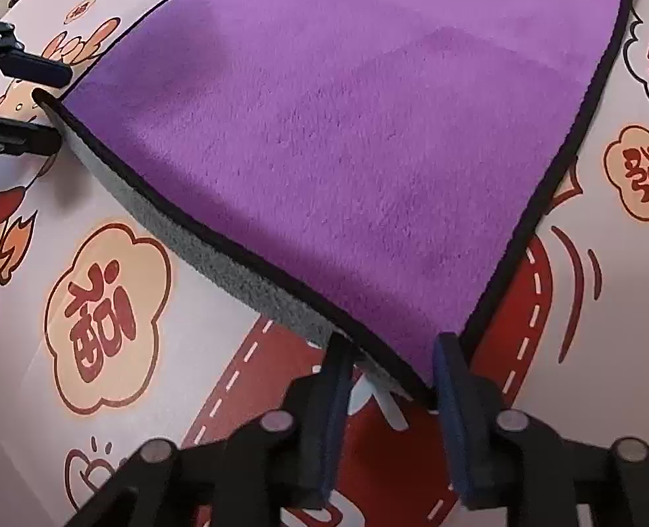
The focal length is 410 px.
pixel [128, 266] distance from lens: 6.7 inches
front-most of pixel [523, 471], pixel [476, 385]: pixel [523, 471]
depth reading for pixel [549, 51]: 6.5 inches
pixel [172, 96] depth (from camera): 7.7 inches
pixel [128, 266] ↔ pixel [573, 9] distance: 11.1 inches
